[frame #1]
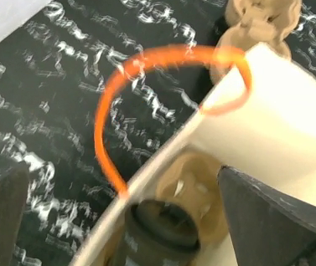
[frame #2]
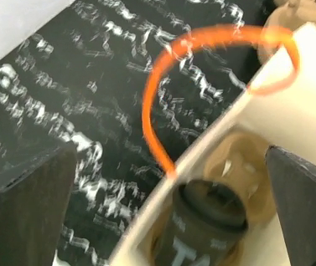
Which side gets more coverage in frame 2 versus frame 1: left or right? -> left
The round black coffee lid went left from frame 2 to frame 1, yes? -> yes
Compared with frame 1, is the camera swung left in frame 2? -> yes
